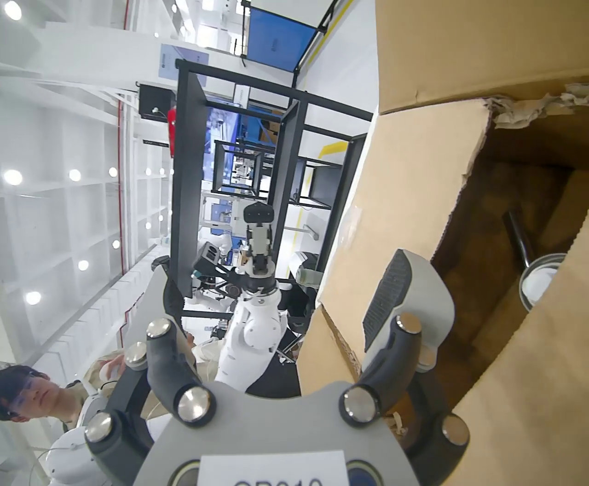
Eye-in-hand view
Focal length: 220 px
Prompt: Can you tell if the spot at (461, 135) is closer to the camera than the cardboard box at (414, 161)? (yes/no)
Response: yes

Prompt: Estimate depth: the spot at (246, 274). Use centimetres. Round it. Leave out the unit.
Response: 41

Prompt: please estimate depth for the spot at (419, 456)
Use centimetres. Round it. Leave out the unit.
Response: 6

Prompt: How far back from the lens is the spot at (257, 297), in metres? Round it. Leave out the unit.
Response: 0.42

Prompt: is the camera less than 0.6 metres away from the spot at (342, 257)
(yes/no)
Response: yes

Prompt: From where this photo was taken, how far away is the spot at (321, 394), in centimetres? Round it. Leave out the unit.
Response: 6

